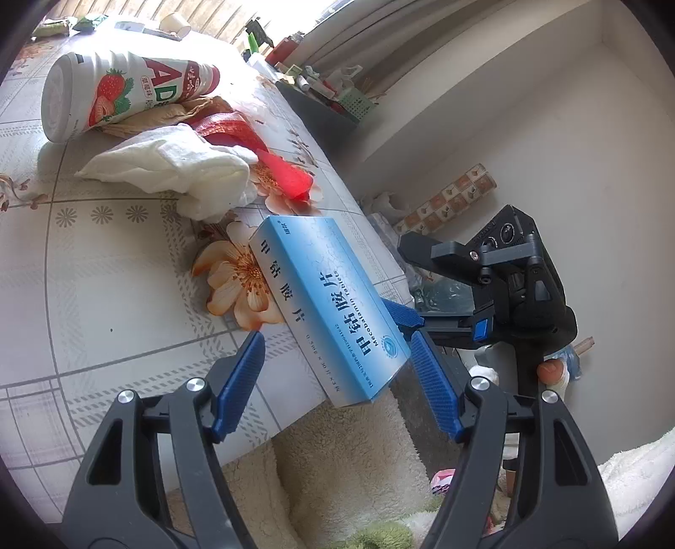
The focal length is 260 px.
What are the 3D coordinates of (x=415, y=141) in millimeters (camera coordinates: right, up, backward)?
(443, 737, -1333)

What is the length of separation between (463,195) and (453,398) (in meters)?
1.540

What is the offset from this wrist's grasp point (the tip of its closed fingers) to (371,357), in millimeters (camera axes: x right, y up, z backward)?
(20, -21, -23)

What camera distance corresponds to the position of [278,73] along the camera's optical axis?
2.625ft

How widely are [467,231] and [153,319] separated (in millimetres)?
1758

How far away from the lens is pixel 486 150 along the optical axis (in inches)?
56.13

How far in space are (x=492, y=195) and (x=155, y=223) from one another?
1.781 metres

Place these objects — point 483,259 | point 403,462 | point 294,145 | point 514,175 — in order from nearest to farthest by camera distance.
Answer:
point 483,259 → point 403,462 → point 294,145 → point 514,175

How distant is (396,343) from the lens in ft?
0.578

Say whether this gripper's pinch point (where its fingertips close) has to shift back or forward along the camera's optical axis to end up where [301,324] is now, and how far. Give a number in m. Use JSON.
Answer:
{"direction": "forward", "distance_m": 0.027}

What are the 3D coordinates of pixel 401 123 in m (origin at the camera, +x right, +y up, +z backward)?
(0.326, 0.761, -1.183)

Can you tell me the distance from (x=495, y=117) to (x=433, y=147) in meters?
0.563

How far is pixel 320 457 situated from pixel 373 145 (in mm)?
1400

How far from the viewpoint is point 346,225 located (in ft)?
0.965

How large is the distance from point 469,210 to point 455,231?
0.576ft

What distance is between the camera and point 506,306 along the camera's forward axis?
135mm

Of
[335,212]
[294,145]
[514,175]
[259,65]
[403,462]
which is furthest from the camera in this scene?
[514,175]

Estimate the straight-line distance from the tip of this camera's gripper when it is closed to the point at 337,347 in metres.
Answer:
0.018

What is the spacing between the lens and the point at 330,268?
17.5 centimetres

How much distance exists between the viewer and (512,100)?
46.24 inches

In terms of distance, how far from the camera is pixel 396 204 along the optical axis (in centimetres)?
178.3

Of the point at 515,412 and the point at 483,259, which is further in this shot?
the point at 483,259

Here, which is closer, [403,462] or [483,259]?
[483,259]

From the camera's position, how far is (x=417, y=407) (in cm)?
98.0

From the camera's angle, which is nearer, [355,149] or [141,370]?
[141,370]

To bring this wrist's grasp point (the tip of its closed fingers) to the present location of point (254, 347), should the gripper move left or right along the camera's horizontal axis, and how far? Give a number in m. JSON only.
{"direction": "left", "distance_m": 0.036}

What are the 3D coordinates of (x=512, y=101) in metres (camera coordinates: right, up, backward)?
(1.177, 1.133, -1.184)
